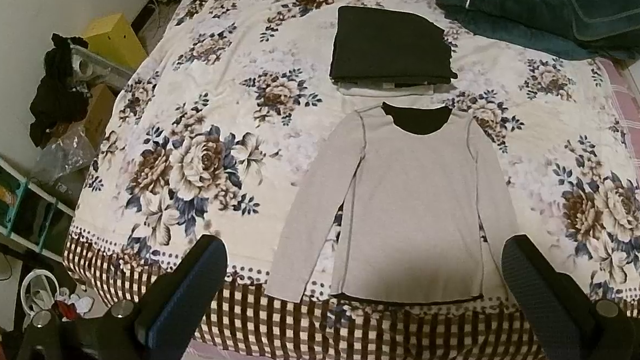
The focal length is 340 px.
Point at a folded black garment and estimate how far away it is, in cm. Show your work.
Position in the image: (390, 53)
Opposite edges: (333, 44), (451, 54)
Size in pixels = √((451 - 333)² + (54 - 44)²) = 118 px
Real size ≈ 29.6 cm
Distance from the camera = focal length × real size / size in pixels = 340 × 29.6 / 118 = 85.3 cm
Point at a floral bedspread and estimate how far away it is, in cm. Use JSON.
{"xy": [208, 118], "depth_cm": 80.7}
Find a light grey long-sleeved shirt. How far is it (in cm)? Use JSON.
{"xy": [408, 205], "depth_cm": 66.9}
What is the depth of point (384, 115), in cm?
80.0
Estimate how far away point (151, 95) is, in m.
0.883
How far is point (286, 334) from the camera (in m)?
0.541
